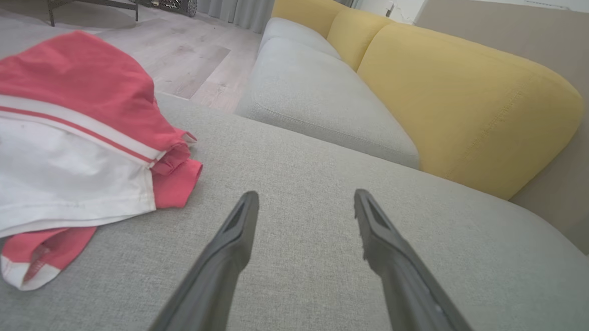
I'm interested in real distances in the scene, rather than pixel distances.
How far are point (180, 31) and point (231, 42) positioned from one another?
474 millimetres

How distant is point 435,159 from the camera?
2.430 ft

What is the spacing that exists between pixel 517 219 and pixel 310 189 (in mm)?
492

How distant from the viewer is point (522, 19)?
35.52 inches

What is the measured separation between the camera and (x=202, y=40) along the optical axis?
2.20 meters

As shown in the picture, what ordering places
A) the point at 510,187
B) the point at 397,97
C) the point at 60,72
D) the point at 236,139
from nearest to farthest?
the point at 60,72 → the point at 236,139 → the point at 510,187 → the point at 397,97

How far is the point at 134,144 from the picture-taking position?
0.679 feet

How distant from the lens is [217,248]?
0.248ft

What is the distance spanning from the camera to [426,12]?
61.29 inches

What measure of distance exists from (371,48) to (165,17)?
2.07 m

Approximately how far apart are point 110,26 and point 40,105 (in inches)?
80.02

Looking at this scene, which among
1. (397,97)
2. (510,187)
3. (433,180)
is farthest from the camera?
(397,97)

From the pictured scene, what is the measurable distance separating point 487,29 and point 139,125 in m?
1.44

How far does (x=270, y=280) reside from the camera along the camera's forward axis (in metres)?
0.21

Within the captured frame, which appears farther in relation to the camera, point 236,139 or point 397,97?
point 397,97

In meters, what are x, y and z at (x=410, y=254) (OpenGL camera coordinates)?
(0.034, -0.026, -0.069)

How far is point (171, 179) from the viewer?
243 mm

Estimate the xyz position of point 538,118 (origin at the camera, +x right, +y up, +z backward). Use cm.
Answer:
(62.5, 12.3, -58.4)

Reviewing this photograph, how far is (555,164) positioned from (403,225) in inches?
28.75

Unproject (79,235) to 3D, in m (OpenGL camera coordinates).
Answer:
(-0.169, -0.055, -0.191)

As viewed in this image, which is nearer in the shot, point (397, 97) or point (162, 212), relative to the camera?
point (162, 212)

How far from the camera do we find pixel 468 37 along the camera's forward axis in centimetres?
115.8
